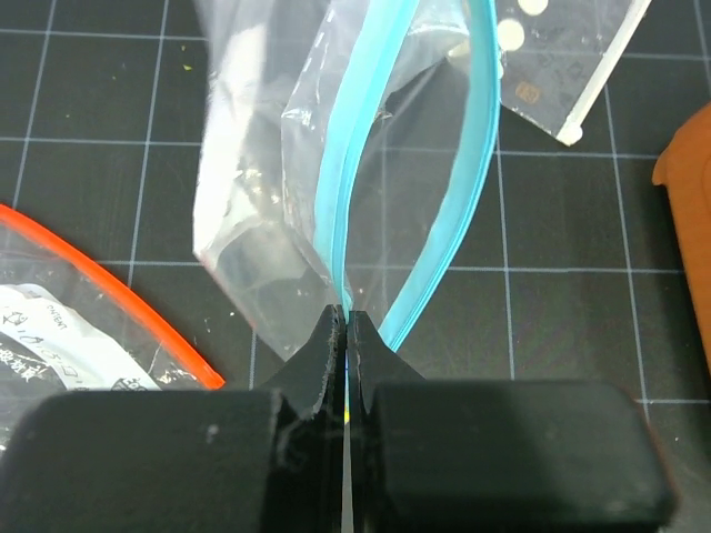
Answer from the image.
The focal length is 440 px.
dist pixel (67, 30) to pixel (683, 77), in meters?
0.586

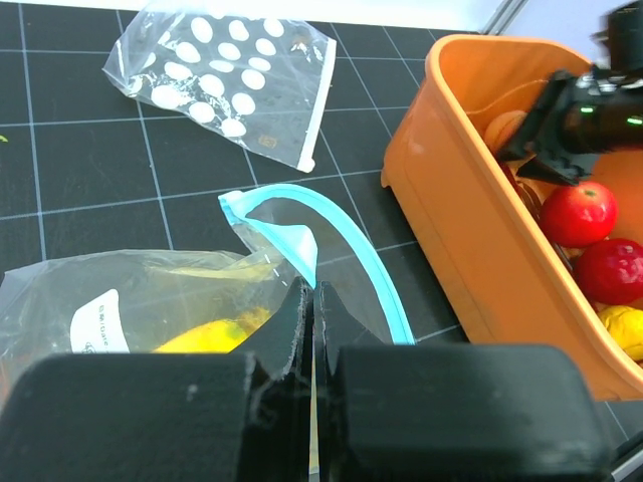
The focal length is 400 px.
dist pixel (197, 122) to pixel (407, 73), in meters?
0.368

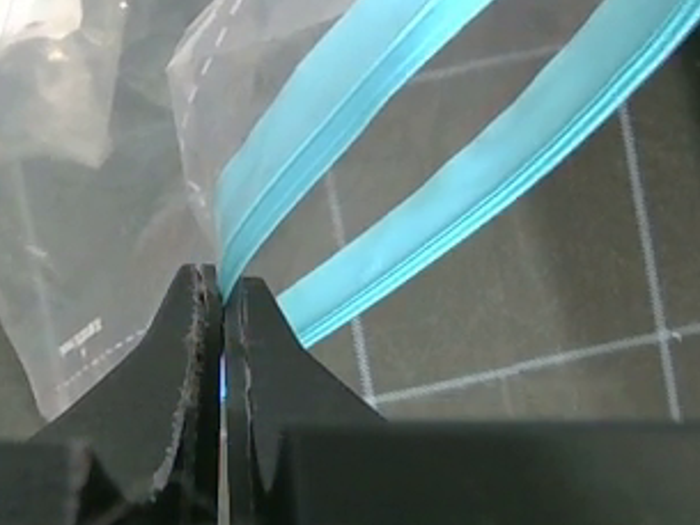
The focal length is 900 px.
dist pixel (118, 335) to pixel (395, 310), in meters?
0.097

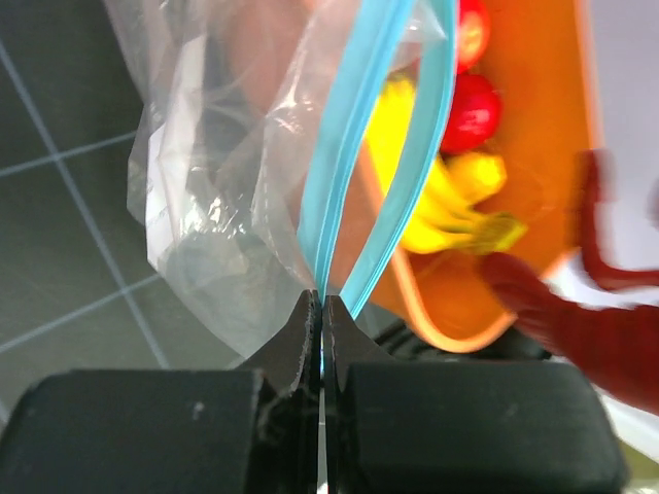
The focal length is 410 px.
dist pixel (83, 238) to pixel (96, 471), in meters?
0.313

